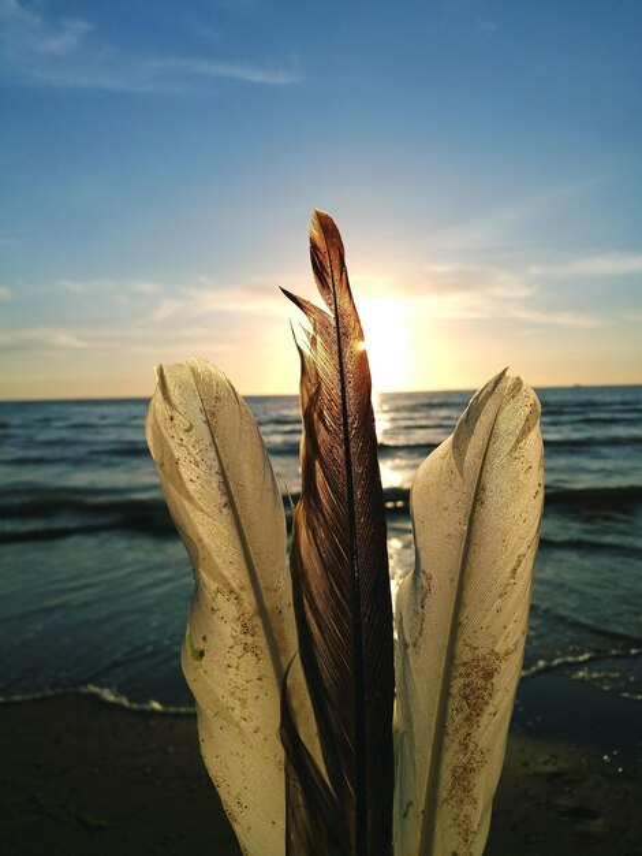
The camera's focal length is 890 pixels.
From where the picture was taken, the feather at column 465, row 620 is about 24 cm away.
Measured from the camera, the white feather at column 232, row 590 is 23 cm away.
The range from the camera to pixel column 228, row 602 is 23 cm.
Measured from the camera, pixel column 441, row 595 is 24 cm away.
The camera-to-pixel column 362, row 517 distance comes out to 23 cm.
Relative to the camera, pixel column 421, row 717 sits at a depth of 23 cm.
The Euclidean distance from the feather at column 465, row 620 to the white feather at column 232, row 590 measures 6 cm.
